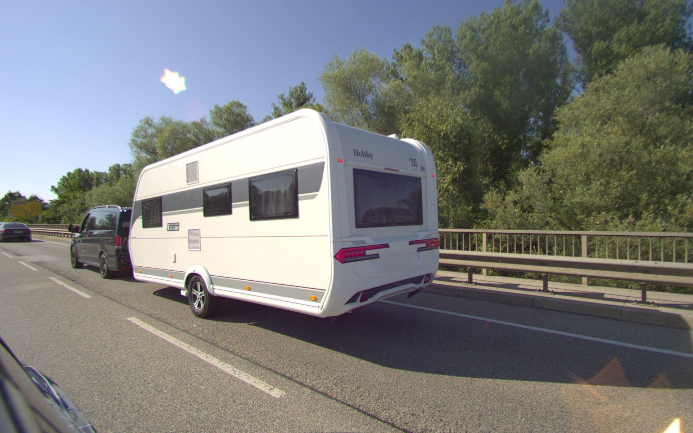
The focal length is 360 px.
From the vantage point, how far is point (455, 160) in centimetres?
477

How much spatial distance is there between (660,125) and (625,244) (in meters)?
4.42

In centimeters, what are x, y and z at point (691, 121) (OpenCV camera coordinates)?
(802, -208, 824)

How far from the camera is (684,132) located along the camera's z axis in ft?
31.3

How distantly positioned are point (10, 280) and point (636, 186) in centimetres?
1490

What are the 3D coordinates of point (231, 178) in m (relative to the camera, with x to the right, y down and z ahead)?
(-1.47, -0.48, 4.84)

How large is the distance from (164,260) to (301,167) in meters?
3.82

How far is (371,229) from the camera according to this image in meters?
3.30

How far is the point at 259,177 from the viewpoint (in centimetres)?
436

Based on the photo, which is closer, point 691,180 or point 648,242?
point 648,242

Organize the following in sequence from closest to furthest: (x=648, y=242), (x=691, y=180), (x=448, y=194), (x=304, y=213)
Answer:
(x=304, y=213) < (x=448, y=194) < (x=648, y=242) < (x=691, y=180)

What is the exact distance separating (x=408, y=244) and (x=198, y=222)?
11.0ft

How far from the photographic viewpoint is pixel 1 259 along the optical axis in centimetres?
1396

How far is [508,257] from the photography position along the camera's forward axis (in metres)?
6.31

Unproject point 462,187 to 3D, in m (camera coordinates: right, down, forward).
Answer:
(1.63, -0.36, 4.83)

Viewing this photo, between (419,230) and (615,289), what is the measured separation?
14.3 feet

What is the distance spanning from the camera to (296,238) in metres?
3.92

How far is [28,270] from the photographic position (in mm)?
10685

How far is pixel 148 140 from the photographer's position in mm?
39351

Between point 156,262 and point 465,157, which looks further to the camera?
point 156,262

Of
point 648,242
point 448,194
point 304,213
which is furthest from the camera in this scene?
point 648,242

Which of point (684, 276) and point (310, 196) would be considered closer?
point (310, 196)

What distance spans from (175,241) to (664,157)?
10.0 meters
